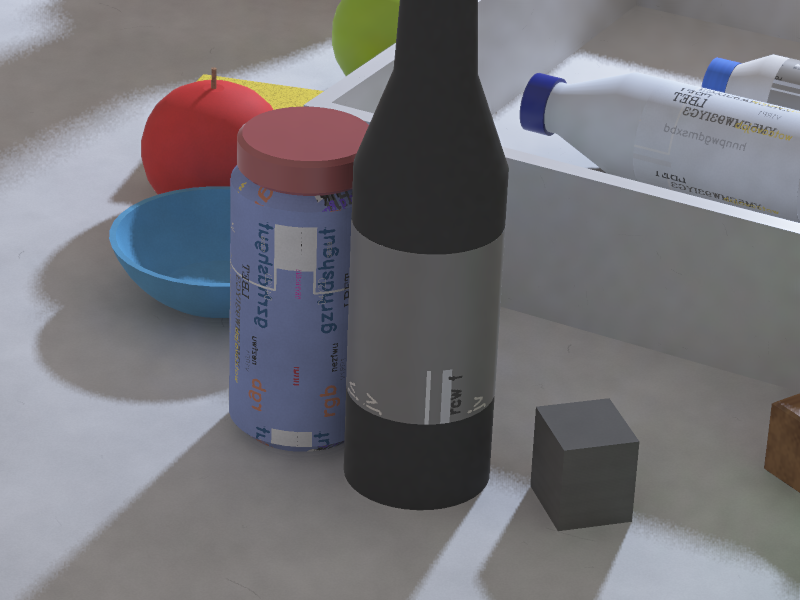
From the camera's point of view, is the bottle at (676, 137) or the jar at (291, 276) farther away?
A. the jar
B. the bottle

B.

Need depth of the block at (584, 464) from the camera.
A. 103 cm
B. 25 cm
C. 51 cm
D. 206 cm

A.

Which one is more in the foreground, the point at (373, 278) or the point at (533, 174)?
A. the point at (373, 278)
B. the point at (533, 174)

A.

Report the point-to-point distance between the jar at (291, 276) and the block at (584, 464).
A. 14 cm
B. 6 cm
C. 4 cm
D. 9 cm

A.

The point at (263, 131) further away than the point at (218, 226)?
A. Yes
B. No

B.

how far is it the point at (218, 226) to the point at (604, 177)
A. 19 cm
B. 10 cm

A.

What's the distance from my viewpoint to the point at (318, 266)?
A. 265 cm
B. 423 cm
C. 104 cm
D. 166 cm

C.

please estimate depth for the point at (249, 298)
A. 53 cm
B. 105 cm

B.

